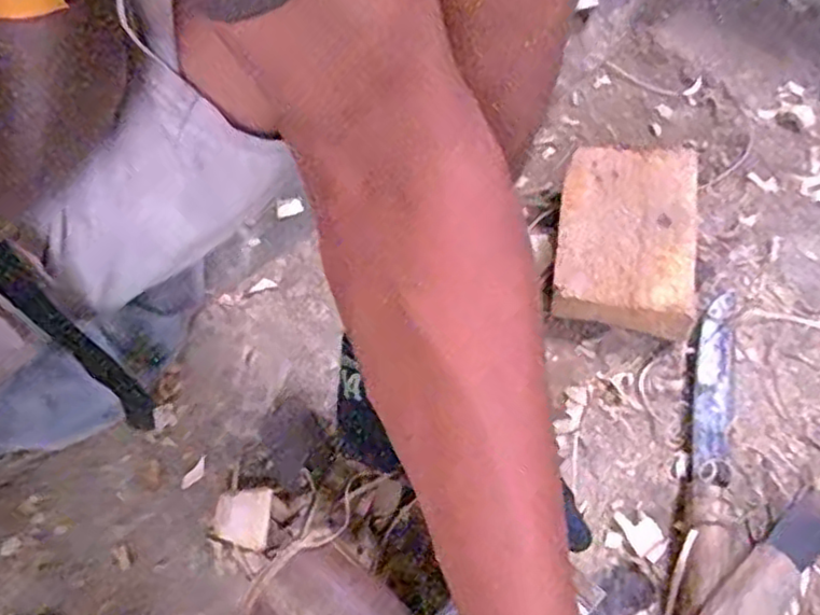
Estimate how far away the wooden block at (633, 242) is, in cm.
64.7
